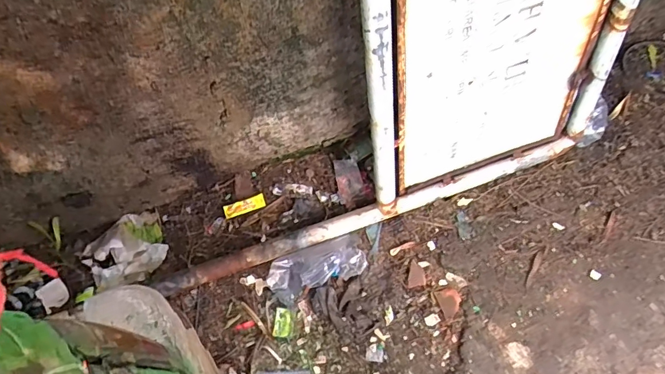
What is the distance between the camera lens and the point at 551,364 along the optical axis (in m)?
1.17

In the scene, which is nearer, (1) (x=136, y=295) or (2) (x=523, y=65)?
(1) (x=136, y=295)

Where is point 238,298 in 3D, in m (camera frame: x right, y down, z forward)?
(-0.269, 0.318, 1.280)

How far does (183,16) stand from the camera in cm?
84.0

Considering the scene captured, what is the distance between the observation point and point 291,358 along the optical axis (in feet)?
4.09

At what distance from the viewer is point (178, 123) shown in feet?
3.60

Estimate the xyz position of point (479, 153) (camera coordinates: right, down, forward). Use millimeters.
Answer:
(416, -95, 1271)

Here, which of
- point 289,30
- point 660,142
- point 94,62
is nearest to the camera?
point 94,62

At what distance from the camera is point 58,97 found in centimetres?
90.7

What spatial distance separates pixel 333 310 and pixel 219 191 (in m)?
0.49

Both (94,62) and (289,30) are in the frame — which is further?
(289,30)

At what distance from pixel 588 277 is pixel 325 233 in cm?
74.7

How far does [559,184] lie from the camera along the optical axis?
4.407 feet

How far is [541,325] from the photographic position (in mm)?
1213

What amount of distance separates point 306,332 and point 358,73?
72.6 centimetres

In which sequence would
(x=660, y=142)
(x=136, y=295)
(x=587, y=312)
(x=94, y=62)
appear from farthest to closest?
(x=660, y=142)
(x=587, y=312)
(x=94, y=62)
(x=136, y=295)

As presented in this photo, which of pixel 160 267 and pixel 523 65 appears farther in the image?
pixel 160 267

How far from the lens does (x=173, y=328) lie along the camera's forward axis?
688 mm

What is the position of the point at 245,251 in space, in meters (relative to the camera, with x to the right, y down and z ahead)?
(-0.243, 0.181, 1.258)

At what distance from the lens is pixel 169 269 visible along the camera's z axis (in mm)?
1288

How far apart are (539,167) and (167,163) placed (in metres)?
1.07

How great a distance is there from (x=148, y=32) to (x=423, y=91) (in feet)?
1.95

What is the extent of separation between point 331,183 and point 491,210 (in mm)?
483
